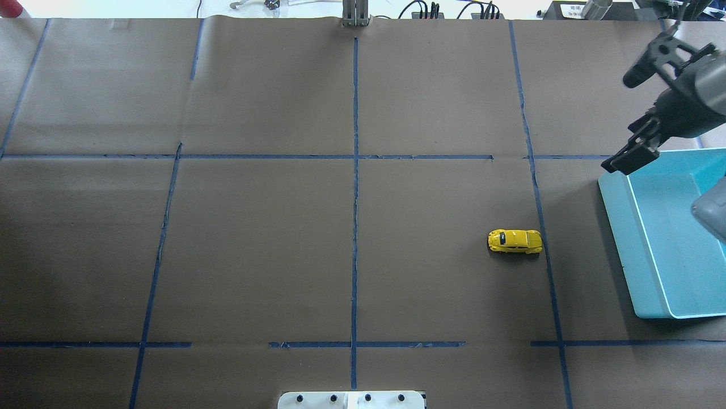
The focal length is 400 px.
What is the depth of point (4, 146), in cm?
89.4
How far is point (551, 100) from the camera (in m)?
0.953
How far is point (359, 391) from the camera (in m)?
0.714
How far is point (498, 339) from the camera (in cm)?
76.2
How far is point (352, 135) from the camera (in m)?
0.920
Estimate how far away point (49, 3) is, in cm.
119.0
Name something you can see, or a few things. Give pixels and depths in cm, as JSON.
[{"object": "red fire extinguisher", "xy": [8, 8], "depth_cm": 114.1}, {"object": "grey aluminium frame post", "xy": [355, 13], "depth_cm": 99.1}, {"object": "silver metal cylinder", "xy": [592, 9], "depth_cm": 107.7}]
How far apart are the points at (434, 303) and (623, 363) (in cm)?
37.0
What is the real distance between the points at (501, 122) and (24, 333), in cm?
108.1
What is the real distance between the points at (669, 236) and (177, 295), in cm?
101.7
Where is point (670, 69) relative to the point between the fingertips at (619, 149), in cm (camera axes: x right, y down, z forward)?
-3.9, -7.6, -15.7
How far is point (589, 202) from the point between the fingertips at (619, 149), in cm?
24.4
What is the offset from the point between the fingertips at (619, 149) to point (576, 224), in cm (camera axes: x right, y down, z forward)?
3.9, 13.2, 20.4
